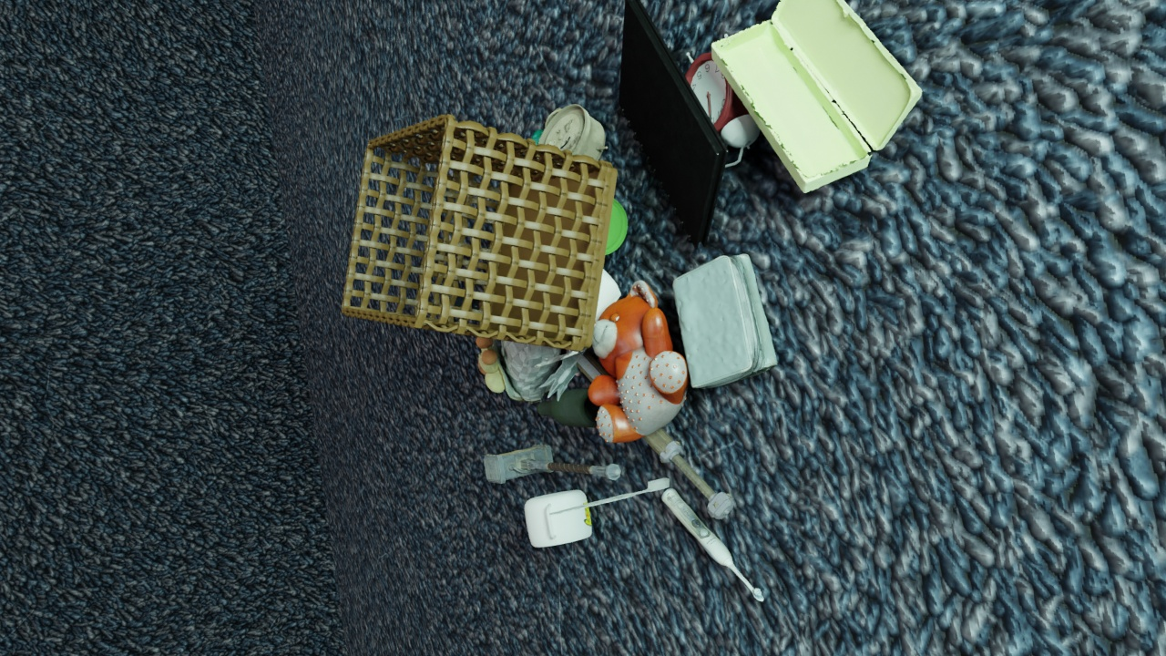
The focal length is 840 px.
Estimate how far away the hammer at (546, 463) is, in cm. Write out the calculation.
Edge pixels: (484, 470), (620, 466)
Physical size across the line of sight ~ 19.6 cm
Apparent size = sqrt((620 - 484)**2 + (470 - 466)**2) = 136 px
Distance from the camera = focal length * physical size / apparent size = 840 * 19.6 / 136 = 121.1 cm
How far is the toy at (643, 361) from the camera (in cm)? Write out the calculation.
Edge pixels: (637, 281), (637, 439)
Physical size across the line of sight ~ 18.9 cm
Apparent size = 439 - 281 = 158 px
Distance from the camera = focal length * physical size / apparent size = 840 * 18.9 / 158 = 100.5 cm
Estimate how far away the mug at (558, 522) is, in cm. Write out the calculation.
Edge pixels: (525, 524), (590, 512)
Physical size across the line of sight ~ 9.6 cm
Apparent size = sqrt((590 - 525)**2 + (524 - 512)**2) = 66 px
Distance from the camera = focal length * physical size / apparent size = 840 * 9.6 / 66 = 122.2 cm
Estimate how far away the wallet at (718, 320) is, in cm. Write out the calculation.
Edge pixels: (706, 263), (736, 381)
Physical size across the line of sight ~ 13.0 cm
Apparent size = sqrt((736 - 706)**2 + (381 - 263)**2) = 122 px
Distance from the camera = focal length * physical size / apparent size = 840 * 13.0 / 122 = 89.5 cm
